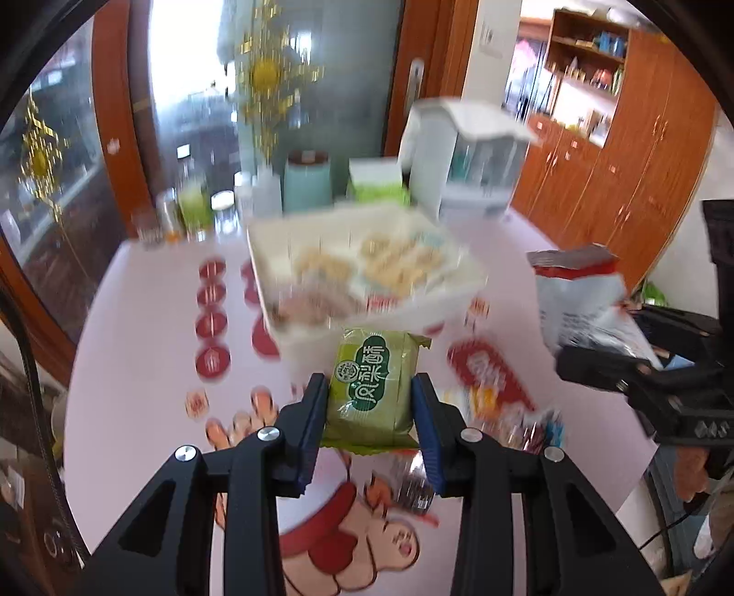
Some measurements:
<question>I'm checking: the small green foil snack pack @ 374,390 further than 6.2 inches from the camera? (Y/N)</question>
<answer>N.</answer>
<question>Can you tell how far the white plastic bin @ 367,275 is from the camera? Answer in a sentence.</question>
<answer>The depth of the white plastic bin @ 367,275 is 17.8 inches.</answer>
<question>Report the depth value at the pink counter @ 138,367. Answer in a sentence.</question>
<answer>The distance between the lens and the pink counter @ 138,367 is 12.4 inches.</answer>
